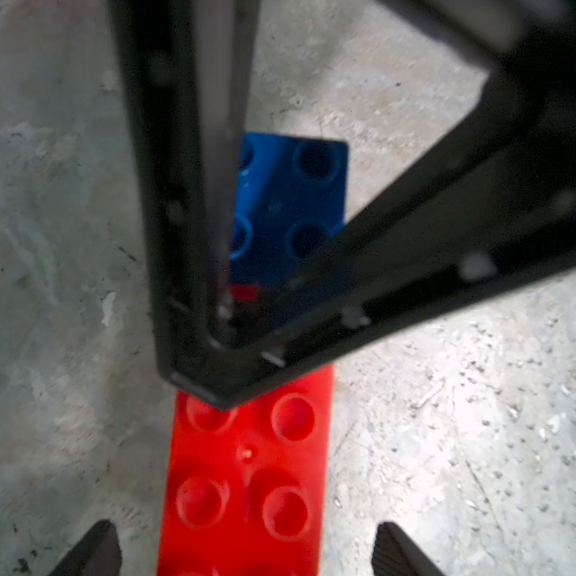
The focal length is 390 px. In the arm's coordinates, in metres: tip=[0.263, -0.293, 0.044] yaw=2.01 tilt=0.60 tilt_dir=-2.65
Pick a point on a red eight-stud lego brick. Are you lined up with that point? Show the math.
Red eight-stud lego brick: at (241, 558)
Going straight down, the gripper lands at: (245, 532)
Gap right in the picture ≈ 0.000 m
Gap up in the picture ≈ 0.001 m
Picture right, in the arm's axes = (cos(yaw), sin(yaw)) = (cos(2.01), sin(2.01)) = (-0.425, 0.905)
Picture up, in the arm's axes = (-sin(yaw), cos(yaw)) = (-0.905, -0.425)
Move = gap right * picture right + gap up * picture up = 0.000 * (-0.425, 0.905) + 0.001 * (-0.905, -0.425) = (-0.001, 0.000) m
Goal = tip + move = (0.263, -0.293) + (-0.001, 0.000) = (0.262, -0.293) m
Length of the move = sqrt((-0.001)^2 + 0.000^2) = 0.001 m
Lined up (within 0.02 m)? 0.001 < 0.02, so yes
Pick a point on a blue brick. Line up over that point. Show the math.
Blue brick: at (291, 200)
Going straight down, the gripper lands at: (245, 532)
Gap right in the picture ≈ 0.010 m
Gap up in the picture ≈ 0.069 m
Picture right, in the arm's axes = (cos(yaw), sin(yaw)) = (cos(2.01), sin(2.01)) = (-0.425, 0.905)
Picture up, in the arm's axes = (-sin(yaw), cos(yaw)) = (-0.905, -0.425)
Move = gap right * picture right + gap up * picture up = 0.010 * (-0.425, 0.905) + 0.069 * (-0.905, -0.425) = (-0.067, -0.020) m
Goal = tip + move = (0.263, -0.293) + (-0.067, -0.020) = (0.196, -0.313) m
Length of the move = sqrt((-0.067)^2 + (-0.020)^2) = 0.070 m
Already lined up (within 0.02 m)? 0.070 >= 0.02, so no
